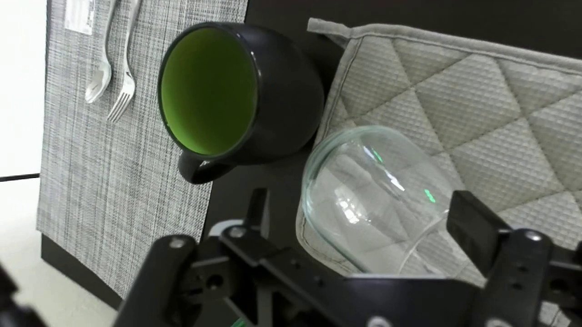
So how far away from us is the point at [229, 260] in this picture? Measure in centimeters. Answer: 11.2 centimeters, roughly.
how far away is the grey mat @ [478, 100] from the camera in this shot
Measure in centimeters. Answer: Somewhere near 23.2 centimeters.
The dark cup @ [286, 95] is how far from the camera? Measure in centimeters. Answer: 21.4 centimeters.
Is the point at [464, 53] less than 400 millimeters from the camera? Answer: Yes
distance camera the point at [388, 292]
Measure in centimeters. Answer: It's roughly 9.0 centimeters from the lens.
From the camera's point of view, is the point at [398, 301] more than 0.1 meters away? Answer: No
